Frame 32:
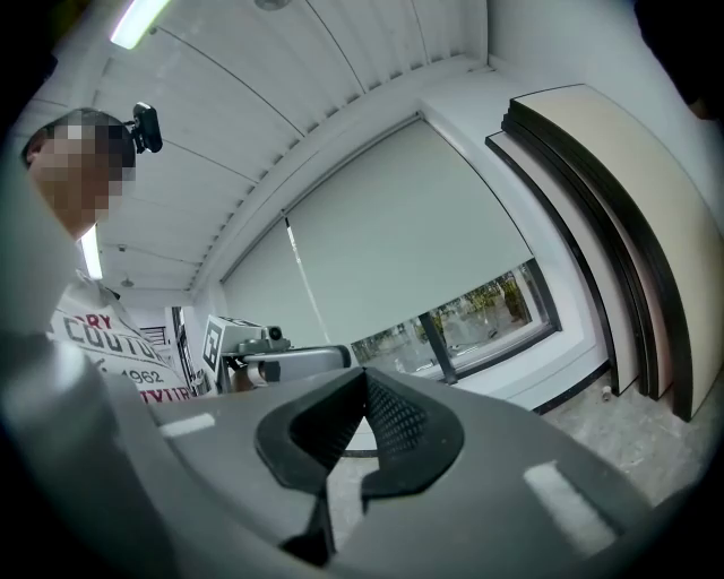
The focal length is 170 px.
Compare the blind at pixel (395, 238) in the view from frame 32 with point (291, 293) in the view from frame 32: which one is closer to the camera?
the blind at pixel (395, 238) in the view from frame 32
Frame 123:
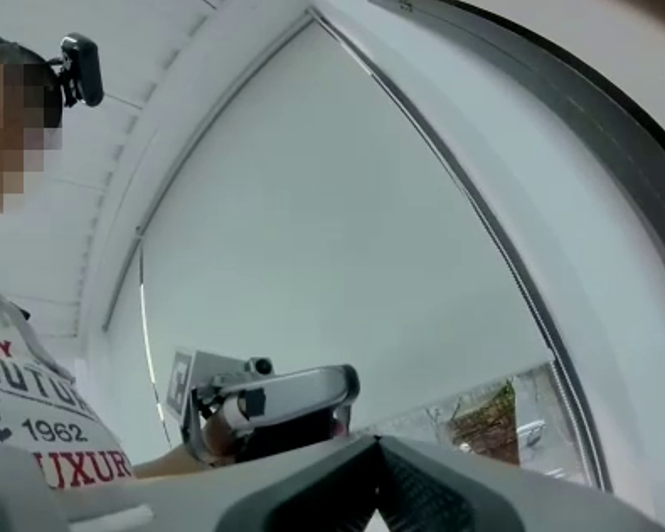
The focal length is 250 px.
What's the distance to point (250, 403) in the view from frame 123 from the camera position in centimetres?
16.4 cm
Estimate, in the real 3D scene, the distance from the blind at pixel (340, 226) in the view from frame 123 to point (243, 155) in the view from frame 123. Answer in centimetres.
63.4 cm
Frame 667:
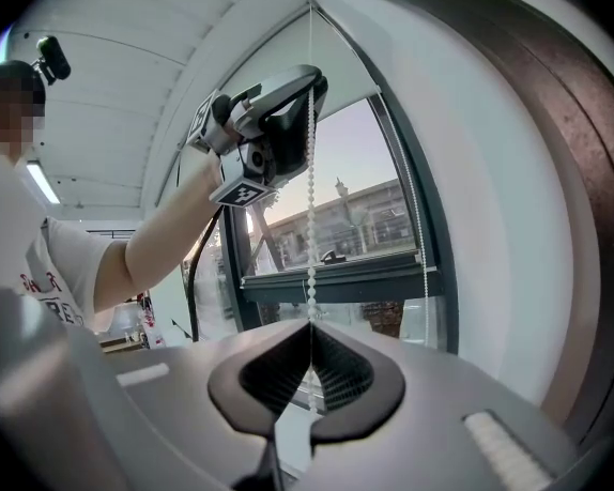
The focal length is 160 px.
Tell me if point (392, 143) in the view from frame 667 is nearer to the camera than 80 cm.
yes
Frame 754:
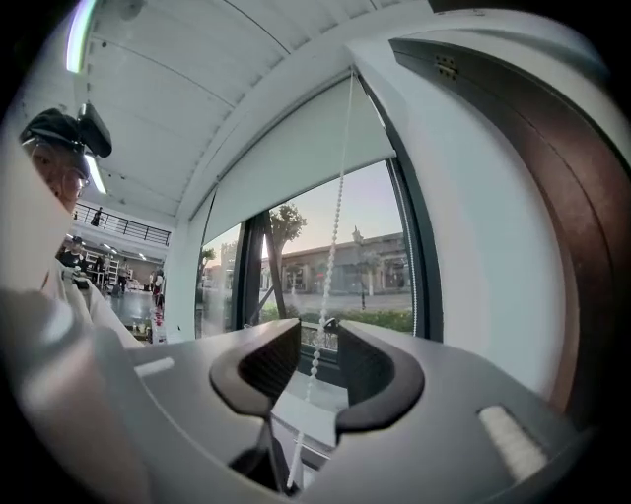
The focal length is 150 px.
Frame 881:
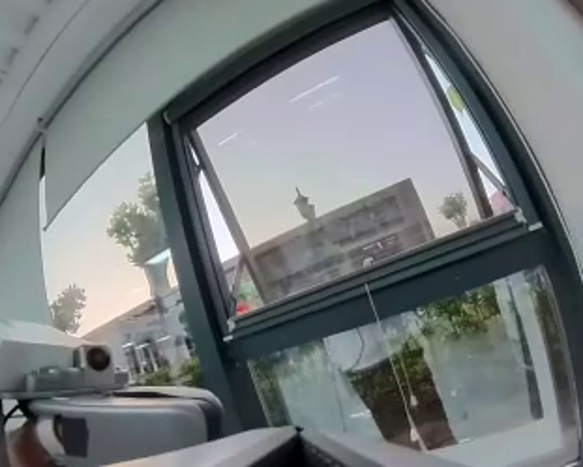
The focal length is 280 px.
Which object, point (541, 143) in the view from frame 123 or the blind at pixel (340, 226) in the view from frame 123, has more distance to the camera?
the blind at pixel (340, 226) in the view from frame 123
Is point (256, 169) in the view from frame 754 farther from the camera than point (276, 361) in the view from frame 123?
yes
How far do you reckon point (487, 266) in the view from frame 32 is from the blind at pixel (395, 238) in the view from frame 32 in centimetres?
68.0 cm
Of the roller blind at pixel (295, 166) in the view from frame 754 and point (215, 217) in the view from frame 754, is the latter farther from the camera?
yes
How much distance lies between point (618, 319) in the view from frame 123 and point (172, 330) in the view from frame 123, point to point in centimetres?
147.7 cm
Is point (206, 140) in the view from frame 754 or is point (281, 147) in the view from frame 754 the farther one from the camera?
point (206, 140) in the view from frame 754
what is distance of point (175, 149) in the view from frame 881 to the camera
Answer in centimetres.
92.7 cm
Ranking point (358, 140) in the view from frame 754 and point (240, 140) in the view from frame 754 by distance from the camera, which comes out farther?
point (240, 140) in the view from frame 754
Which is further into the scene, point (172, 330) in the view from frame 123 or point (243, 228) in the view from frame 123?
point (172, 330) in the view from frame 123
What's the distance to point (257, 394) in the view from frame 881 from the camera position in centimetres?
74.9 cm
